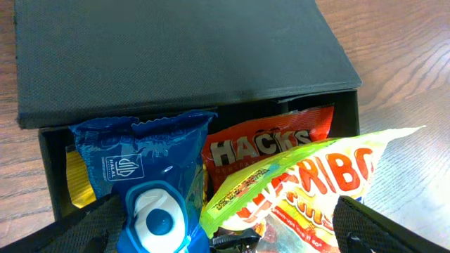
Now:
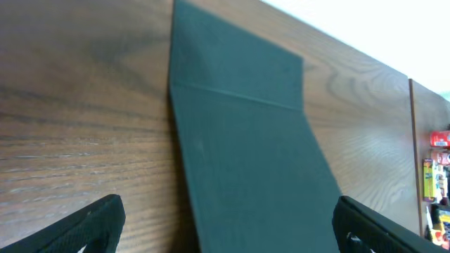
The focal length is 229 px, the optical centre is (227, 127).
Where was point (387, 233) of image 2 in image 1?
on the gripper
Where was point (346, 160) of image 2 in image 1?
[363, 11]
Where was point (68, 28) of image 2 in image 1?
out of view
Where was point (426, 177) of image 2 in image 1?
out of view
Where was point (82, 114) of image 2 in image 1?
out of view
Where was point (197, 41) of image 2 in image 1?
out of view
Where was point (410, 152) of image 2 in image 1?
out of view
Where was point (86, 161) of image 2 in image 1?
out of view
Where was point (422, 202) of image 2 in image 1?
out of view
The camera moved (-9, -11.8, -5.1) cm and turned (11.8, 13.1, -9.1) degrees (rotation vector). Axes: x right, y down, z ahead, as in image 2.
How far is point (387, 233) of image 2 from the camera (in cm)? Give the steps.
Match in image 1: it moves with the camera, so can't triangulate
Depth by eye ~ 6.5 cm
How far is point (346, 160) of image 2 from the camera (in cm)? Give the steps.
Match in image 1: (363, 11)
Lens distortion: small
Without the rotation = (363, 11) rotated by (-11.8, -13.1, 9.1) degrees = (304, 89)
Shift in y = 89 - 160 = -71 px
Pixels from centre = 89 - 127 = -38 px
Depth = (focal length * move down - pixels from centre * move ahead) / shift = (229 * (-11.8) - (-38) * (-5.1)) / (-71) = (-2702.2 - 193.8) / (-71) = -2896 / (-71) = 40.8 cm
